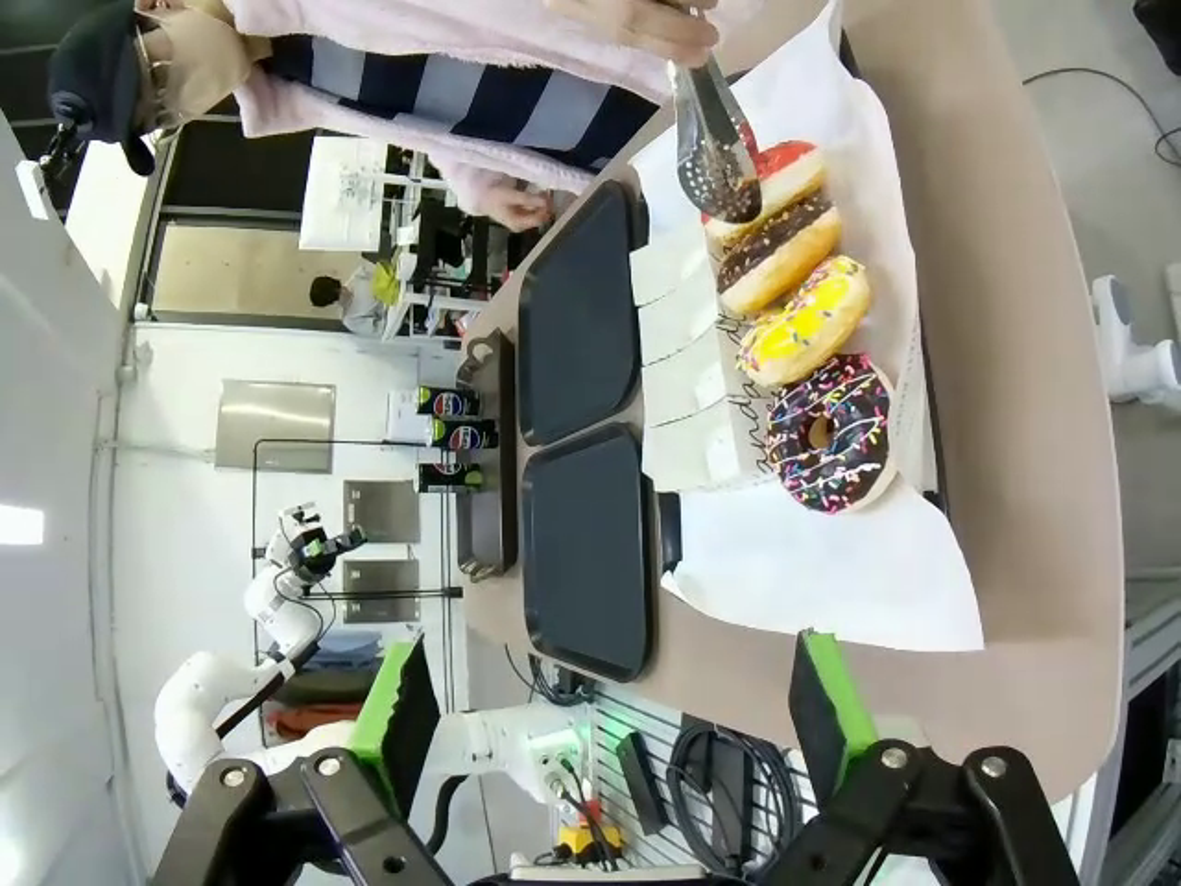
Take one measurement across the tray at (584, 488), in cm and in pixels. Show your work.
Physical size ≈ 24.6 cm
Opposite edges: (587, 434), (587, 669)
Size in the image = 669 − 434 = 235 px
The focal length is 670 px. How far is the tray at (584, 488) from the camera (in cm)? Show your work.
Depth = focal length × physical size / size in the image = 670 × 24.6 / 235 = 70.1 cm
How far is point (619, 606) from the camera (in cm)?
62.9
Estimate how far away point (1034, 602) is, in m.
0.268
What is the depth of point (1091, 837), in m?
0.248
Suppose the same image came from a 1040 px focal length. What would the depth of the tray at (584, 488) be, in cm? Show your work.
Depth = focal length × physical size / size in the image = 1040 × 24.6 / 235 = 108.9 cm
